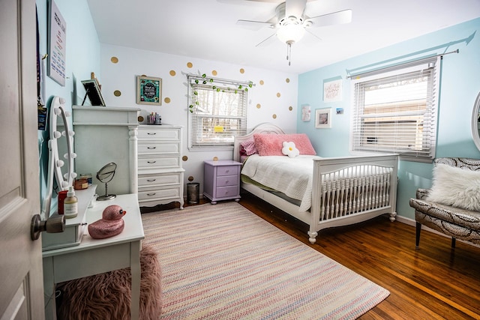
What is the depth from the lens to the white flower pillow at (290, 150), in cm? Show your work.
Edge pixels: (281, 150), (299, 150)
Physical span across the line of sight ~ 28.4 cm
Apparent span = 299 - 281 = 18 px
Focal length ~ 240 px
Distance from the camera = focal length * physical span / apparent span = 240 * 28.4 / 18 = 378.7 cm
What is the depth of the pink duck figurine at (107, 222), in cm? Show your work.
Edge pixels: (88, 224), (124, 224)
Physical span across the line of sight ~ 16.4 cm
Apparent span = 124 - 88 = 36 px
Distance from the camera = focal length * physical span / apparent span = 240 * 16.4 / 36 = 109.3 cm
